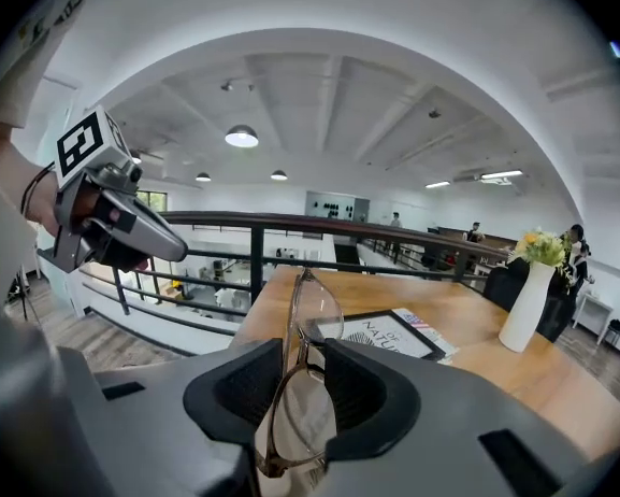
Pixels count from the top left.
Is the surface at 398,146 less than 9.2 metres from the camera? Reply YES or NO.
YES.

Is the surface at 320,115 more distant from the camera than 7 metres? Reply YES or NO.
NO.

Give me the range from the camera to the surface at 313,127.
4.03 metres.

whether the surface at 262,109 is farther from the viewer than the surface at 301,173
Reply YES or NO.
NO.

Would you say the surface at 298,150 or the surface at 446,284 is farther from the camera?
The surface at 298,150.

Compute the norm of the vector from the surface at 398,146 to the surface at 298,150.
3.41 metres.

